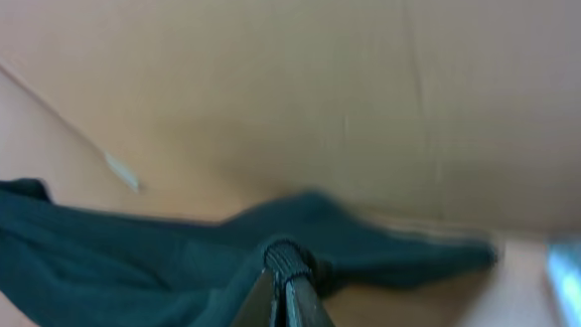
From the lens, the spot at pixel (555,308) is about 41.7 cm away.
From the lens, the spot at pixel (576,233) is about 45.4 cm away.
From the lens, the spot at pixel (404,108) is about 39.3 cm away.
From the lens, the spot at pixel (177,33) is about 42.8 cm away.
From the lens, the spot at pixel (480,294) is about 46.0 cm away.
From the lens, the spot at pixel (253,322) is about 6.1 cm away.
